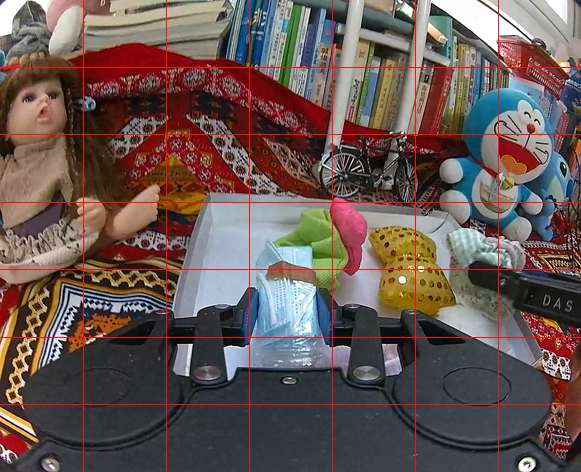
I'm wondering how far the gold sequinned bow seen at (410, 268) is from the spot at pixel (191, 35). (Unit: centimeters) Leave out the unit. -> 33.5
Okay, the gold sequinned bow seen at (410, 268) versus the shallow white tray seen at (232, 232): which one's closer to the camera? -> gold sequinned bow
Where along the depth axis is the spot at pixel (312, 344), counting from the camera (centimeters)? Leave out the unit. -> 11.9
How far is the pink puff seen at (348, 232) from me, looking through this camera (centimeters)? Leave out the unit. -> 20.5
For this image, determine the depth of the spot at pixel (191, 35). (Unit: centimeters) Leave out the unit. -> 23.8
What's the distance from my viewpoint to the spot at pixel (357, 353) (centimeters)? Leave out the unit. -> 6.8
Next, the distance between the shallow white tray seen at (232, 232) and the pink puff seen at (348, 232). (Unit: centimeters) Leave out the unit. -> 12.2
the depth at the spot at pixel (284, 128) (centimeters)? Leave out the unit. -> 35.8
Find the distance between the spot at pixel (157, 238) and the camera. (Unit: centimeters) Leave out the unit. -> 24.6
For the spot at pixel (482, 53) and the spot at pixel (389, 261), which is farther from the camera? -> spot at pixel (482, 53)
